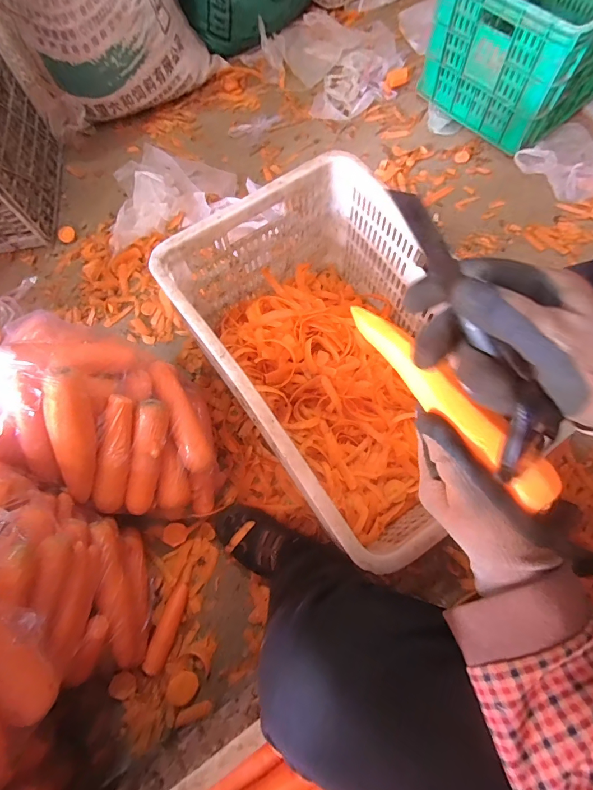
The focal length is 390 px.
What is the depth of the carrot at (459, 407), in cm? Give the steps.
Edges: (352, 306), (553, 503)
True size ≈ 21.8 cm
Size in the image = √((553 - 352)² + (503 - 306)²) = 281 px
Depth = focal length × true size / size in the image = 390 × 21.8 / 281 = 30.3 cm
